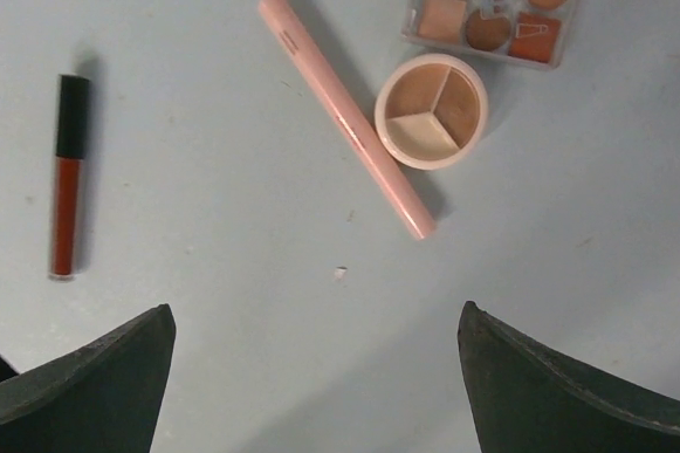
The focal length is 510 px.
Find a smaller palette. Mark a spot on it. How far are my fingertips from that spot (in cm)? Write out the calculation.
Where the fingertips would meet: at (313, 317), depth ≈ 14.9 cm
Smaller palette: at (499, 19), depth ≈ 21.8 cm
Ahead = object depth - fingertip depth = 21.8 - 14.9 = 6.9 cm
Right of the fingertips ≈ 8.0 cm
Down from the fingertips ≈ -12.2 cm
Total distance = √(ahead² + right² + down²) = √(6.9² + 8.0² + (-12.2)²) = 16.1 cm
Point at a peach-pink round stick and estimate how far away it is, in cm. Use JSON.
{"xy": [279, 14], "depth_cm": 22.2}
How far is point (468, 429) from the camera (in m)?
0.283
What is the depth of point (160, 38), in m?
0.236
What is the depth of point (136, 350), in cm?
11.8
